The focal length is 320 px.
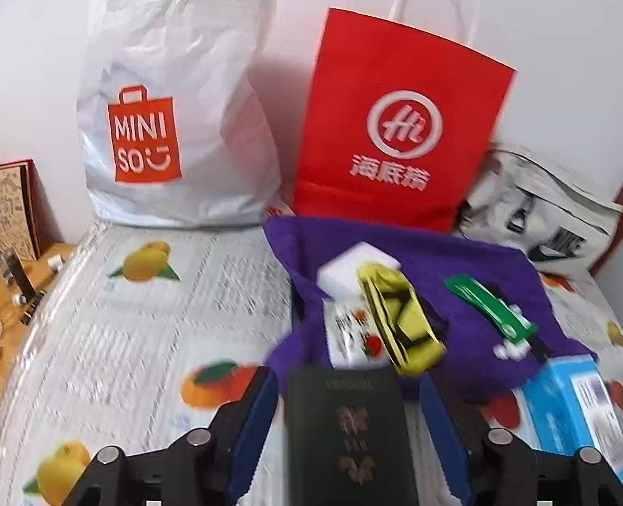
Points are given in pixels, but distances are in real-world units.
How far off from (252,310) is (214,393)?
0.305ft

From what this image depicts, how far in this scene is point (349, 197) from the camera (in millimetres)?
416

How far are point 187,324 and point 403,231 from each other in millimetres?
272

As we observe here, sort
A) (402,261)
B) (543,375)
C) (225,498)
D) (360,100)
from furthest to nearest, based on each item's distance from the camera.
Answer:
1. (402,261)
2. (360,100)
3. (543,375)
4. (225,498)

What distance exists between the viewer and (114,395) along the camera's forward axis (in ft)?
0.706

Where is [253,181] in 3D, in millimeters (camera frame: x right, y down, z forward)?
(-67, -83, 363)

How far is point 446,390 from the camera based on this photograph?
91 millimetres

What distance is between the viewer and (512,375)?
0.818 ft

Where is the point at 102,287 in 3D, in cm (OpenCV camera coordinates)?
(-22.8, 2.9, 29.5)

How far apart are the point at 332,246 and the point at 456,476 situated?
1.048 feet

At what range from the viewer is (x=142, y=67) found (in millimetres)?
228

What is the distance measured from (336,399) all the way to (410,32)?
1.162 feet

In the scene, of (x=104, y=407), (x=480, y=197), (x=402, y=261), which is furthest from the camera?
(x=480, y=197)

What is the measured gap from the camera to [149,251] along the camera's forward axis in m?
0.343

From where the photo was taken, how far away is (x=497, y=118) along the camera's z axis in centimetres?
32.6

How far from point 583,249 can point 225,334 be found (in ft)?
1.860

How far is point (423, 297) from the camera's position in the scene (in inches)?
13.21

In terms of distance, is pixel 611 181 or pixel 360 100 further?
pixel 611 181

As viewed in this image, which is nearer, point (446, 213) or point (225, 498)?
point (225, 498)

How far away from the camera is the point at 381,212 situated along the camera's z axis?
0.424m

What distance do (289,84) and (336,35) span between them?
0.146 m

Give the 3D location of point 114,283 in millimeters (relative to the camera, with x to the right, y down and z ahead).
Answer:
(-214, 26, 302)
